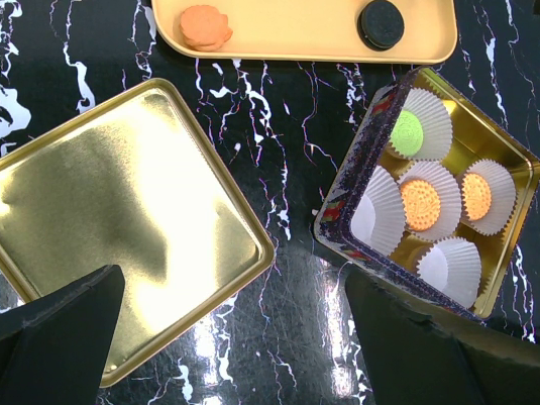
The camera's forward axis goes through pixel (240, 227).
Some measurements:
- Suppose the camera sits at the origin with axes x forward, y right, z down. Where, in centimeters, is the lid?
= 30.0, -9.3, 0.4
